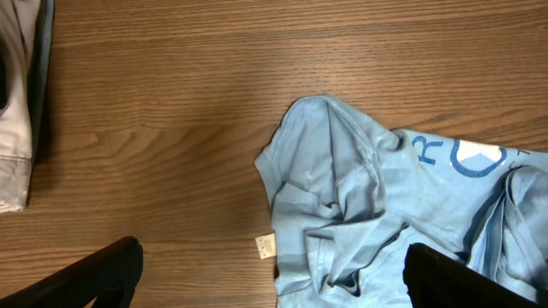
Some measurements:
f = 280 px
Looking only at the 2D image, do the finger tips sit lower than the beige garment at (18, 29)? Yes.
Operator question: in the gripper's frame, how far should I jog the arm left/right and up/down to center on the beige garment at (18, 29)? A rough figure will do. Move the gripper 22 cm to the left and 6 cm up.
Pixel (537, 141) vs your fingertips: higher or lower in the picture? In the picture, pixel (537, 141) appears higher than the fingertips.
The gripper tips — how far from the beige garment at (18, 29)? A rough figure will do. My estimate: 29 cm.
